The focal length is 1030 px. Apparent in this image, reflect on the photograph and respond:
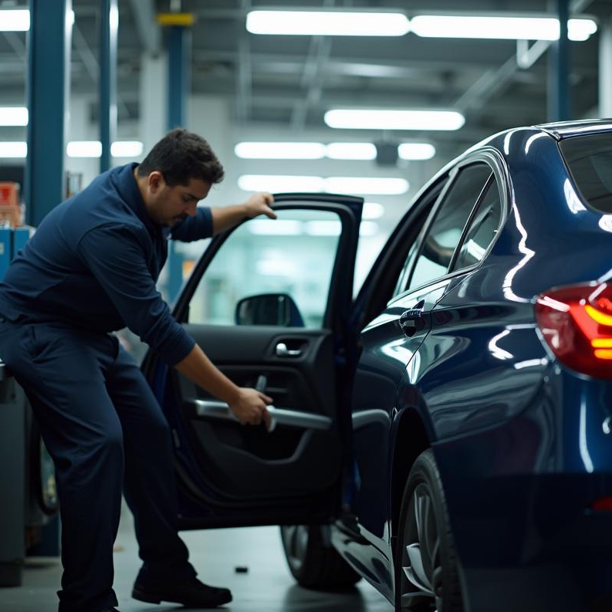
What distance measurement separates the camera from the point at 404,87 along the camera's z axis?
55.1 feet

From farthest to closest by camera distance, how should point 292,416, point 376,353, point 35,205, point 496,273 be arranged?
point 35,205
point 292,416
point 376,353
point 496,273

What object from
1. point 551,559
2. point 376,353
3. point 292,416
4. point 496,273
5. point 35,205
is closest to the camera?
point 551,559

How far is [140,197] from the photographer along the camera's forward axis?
3.29m

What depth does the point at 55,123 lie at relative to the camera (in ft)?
16.0

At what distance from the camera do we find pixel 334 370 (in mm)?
3596

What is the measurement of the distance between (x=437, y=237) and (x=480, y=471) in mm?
1234

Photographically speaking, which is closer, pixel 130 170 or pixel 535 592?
pixel 535 592

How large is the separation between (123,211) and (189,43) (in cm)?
1027

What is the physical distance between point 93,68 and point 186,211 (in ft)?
36.0

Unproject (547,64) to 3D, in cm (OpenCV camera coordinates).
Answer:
(332, -332, 1428)

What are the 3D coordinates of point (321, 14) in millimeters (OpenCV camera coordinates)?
(148, -2803, 9961)

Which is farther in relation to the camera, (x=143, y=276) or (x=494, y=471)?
(x=143, y=276)

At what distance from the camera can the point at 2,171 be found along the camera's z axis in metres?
6.42

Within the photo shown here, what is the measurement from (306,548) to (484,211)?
1.90m

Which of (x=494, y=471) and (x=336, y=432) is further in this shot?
(x=336, y=432)

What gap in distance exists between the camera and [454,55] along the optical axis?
13416mm

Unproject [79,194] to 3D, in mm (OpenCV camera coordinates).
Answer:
(-720, -356, 3276)

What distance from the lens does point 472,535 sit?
5.89ft

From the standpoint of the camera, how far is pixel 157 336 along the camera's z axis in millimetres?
3039

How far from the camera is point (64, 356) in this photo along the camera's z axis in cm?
316

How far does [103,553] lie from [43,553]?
1706 mm

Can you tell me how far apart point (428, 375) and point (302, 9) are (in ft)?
26.8
